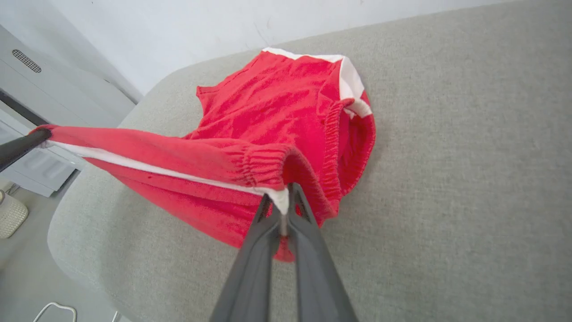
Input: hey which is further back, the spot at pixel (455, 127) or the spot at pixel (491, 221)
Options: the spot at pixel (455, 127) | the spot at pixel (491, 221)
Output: the spot at pixel (455, 127)
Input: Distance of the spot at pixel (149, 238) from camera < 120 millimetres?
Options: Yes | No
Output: No
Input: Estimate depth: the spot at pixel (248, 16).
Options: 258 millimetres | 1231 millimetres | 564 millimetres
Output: 564 millimetres
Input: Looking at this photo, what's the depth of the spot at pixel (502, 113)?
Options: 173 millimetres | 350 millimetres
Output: 173 millimetres
